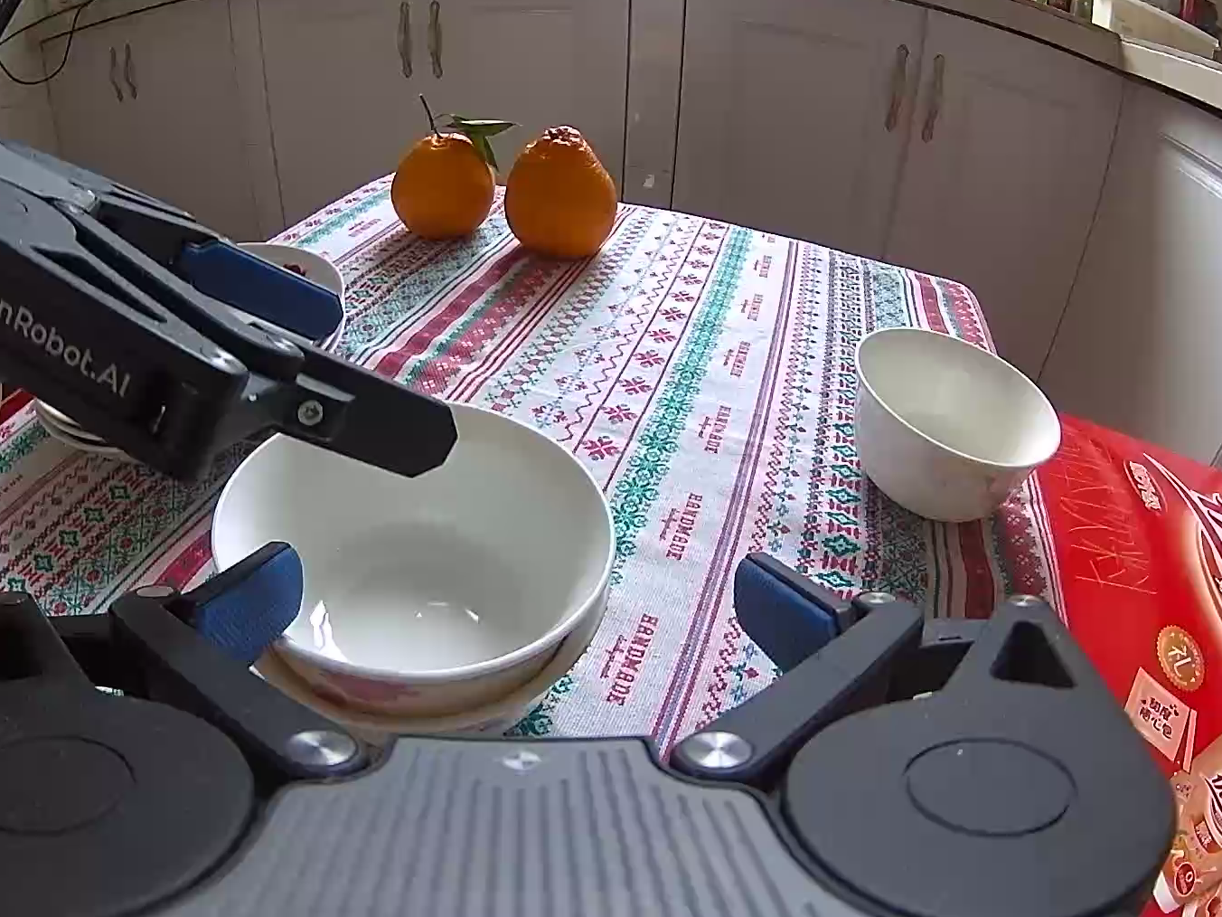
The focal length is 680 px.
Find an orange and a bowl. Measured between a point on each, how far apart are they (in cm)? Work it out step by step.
Orange: at (560, 203), depth ≈ 45.3 cm
Bowl: at (952, 428), depth ≈ 30.2 cm
Difference across the image ≈ 24.9 cm
Depth difference = 45.3 - 30.2 = 15.1 cm
Straight-line distance = √(difference across the image² + depth difference²) = √(24.9² + 15.1²) = 29.1 cm
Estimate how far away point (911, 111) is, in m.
0.867
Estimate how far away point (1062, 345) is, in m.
0.921
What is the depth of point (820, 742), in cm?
5.5
